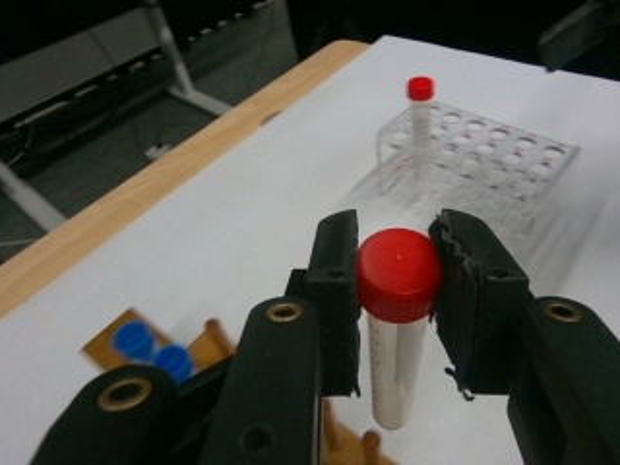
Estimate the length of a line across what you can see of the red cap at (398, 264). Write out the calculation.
True span ≈ 2.0 cm
Edge pixels: (398, 229), (398, 322)
Span in the image = 322 − 229 = 93 px
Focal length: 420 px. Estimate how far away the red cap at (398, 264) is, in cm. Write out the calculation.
Depth = focal length × true span ÷ span in the image = 420 × 2.0 ÷ 93 = 9.0 cm
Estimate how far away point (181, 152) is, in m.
0.55
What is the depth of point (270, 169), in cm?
47.5
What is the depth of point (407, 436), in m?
0.27
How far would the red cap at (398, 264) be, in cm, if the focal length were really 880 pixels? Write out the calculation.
Depth = focal length × true span ÷ span in the image = 880 × 2.0 ÷ 93 = 18.9 cm
